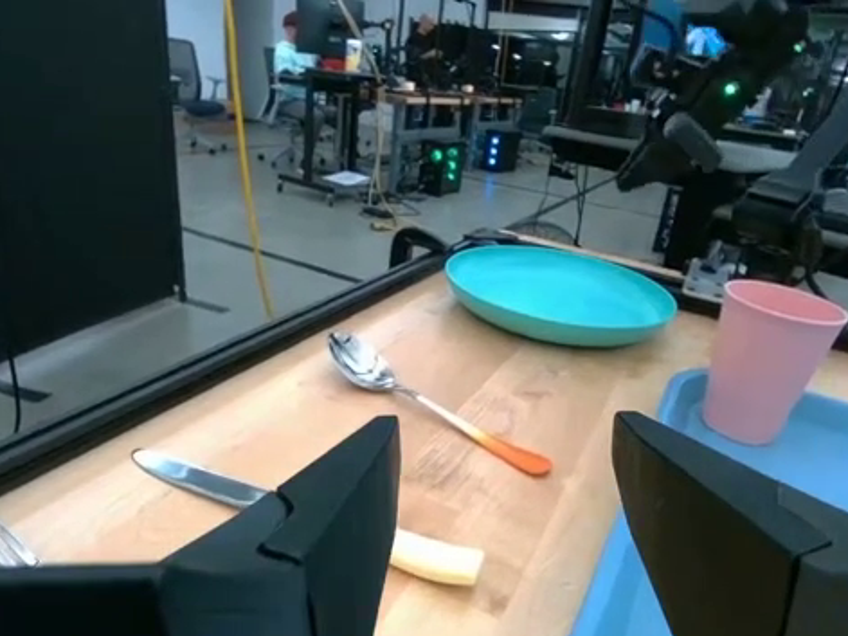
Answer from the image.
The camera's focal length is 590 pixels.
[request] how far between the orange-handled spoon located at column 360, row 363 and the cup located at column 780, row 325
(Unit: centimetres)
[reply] 30.0 cm
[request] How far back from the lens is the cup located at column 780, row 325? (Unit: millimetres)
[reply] 396 mm
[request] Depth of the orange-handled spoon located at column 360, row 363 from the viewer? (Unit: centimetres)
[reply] 45.0 cm
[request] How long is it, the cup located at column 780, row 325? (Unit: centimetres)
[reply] 12.7 cm
